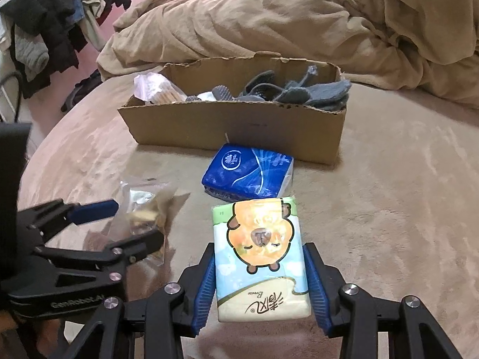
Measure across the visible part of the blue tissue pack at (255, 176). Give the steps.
Real span: about 7.7 cm
Opposite edges: (207, 169), (289, 182)
Span in pixels = sqrt((289 - 207)^2 + (182 - 169)^2) = 83 px
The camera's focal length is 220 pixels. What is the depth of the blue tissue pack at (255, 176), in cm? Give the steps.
Depth = focal length * real span / span in pixels = 220 * 7.7 / 83 = 20.4 cm
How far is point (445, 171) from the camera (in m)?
0.199
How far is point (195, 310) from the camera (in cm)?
7.0
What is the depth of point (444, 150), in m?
0.221
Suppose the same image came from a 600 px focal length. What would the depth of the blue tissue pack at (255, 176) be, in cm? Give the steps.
Depth = focal length * real span / span in pixels = 600 * 7.7 / 83 = 55.7 cm
